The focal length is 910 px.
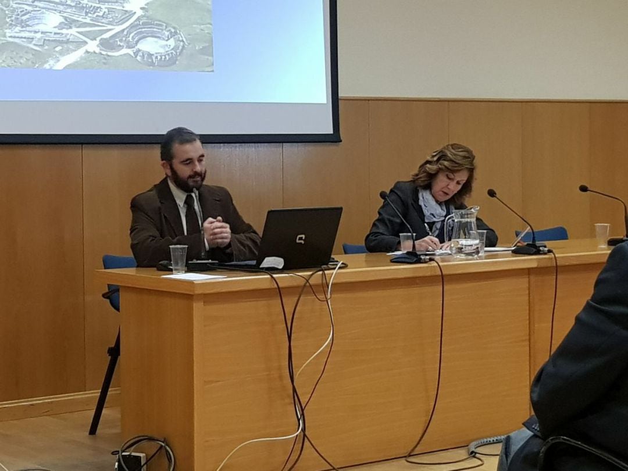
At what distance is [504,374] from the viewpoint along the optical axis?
3.69m

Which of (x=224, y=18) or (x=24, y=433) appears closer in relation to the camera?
(x=24, y=433)

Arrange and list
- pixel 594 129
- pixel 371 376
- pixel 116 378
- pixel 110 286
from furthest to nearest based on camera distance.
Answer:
pixel 594 129 > pixel 116 378 > pixel 110 286 > pixel 371 376

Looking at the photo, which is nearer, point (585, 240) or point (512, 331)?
point (512, 331)

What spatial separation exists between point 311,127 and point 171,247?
2141 millimetres

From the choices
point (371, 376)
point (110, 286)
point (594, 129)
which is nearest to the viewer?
point (371, 376)

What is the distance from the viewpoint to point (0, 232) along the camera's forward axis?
14.5ft

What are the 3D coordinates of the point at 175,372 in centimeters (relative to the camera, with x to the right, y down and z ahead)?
(-46, 46, 304)

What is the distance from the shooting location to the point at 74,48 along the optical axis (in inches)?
178

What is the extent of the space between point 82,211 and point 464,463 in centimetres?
231

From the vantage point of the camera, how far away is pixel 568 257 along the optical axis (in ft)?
12.4

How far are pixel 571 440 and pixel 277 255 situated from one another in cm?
154

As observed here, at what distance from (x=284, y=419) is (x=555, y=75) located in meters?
3.79

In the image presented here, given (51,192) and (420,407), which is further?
(51,192)

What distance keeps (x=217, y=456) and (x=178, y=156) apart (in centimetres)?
135

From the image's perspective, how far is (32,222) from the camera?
4484 millimetres

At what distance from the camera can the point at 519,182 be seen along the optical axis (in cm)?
590

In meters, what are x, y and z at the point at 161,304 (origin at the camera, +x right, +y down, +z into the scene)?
(-0.52, 0.24, 3.10)

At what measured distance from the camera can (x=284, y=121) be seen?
509 centimetres

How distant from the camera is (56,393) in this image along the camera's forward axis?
181 inches

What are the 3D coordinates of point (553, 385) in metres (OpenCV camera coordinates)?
(0.46, 0.29, 1.77)

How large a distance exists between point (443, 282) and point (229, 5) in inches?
88.3

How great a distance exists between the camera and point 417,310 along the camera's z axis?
3486 mm
